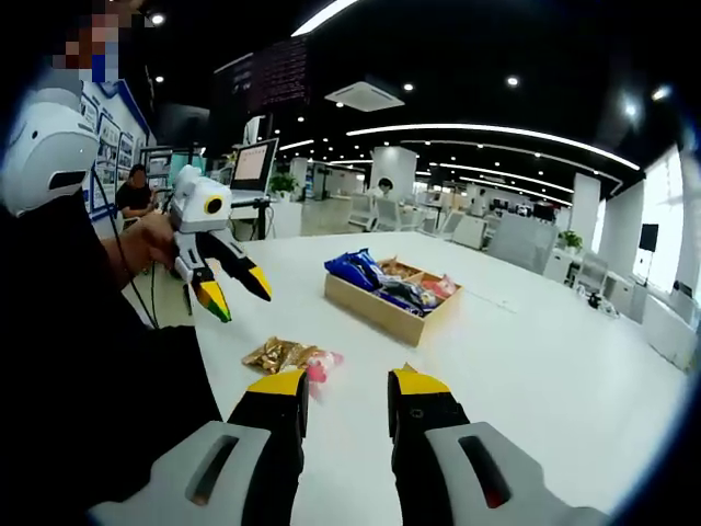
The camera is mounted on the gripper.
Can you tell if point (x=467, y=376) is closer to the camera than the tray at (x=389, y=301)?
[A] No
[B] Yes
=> B
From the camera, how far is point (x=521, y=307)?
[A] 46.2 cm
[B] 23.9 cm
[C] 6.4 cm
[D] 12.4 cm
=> A
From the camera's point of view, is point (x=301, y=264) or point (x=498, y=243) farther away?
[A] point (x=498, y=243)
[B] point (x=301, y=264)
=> A
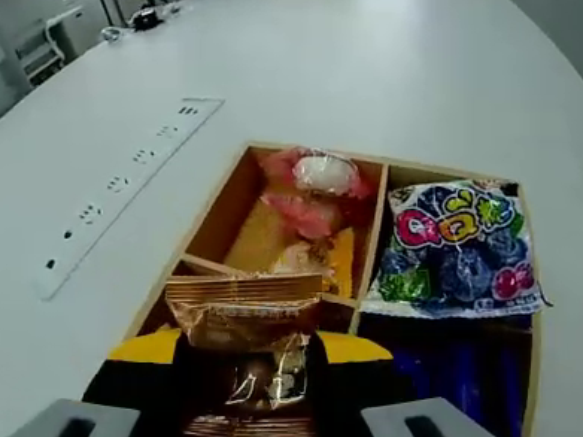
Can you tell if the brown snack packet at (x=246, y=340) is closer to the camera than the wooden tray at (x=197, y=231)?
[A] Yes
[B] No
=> A
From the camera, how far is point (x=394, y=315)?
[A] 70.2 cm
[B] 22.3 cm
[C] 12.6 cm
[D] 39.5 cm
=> C
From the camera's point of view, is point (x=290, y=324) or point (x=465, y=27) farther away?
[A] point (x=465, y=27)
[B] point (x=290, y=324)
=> A
